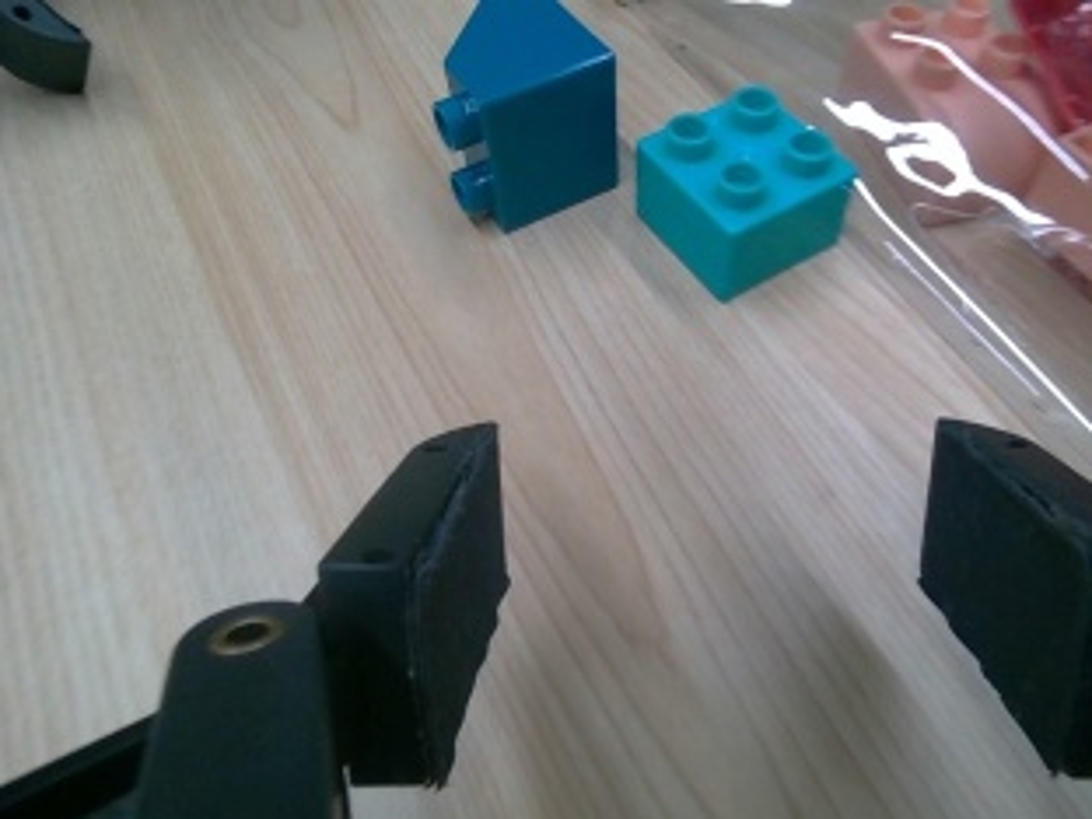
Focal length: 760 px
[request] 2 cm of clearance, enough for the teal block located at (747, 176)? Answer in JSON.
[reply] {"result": false}
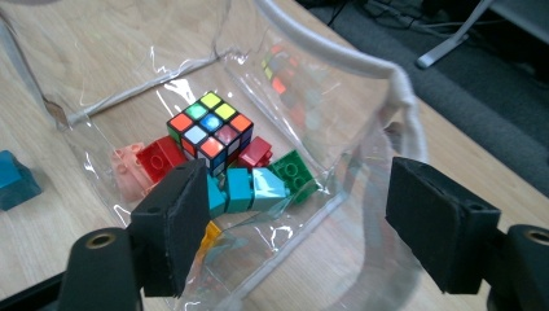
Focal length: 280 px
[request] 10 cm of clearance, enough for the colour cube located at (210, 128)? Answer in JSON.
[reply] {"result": true}
